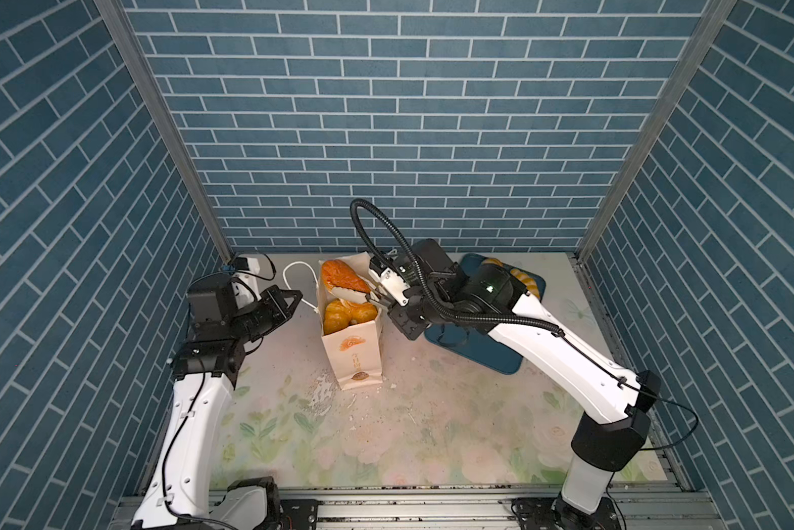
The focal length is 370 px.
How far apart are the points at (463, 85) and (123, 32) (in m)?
0.733
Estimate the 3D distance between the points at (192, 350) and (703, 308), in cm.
98.6
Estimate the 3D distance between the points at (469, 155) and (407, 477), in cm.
81.8
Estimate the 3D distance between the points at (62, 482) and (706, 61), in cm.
150.0
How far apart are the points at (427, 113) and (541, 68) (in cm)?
27.1
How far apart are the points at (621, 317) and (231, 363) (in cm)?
105.9
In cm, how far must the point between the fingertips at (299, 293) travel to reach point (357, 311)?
18.1
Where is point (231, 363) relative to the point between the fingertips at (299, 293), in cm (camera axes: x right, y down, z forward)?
-4.3, 9.7, -22.2
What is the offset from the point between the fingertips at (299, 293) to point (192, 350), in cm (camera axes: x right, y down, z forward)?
-9.4, 7.7, -23.0
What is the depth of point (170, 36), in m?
0.801
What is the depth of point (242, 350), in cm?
58.1
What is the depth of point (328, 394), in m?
0.931
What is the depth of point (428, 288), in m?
0.495
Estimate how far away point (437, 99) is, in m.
0.899
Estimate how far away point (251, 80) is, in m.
0.864
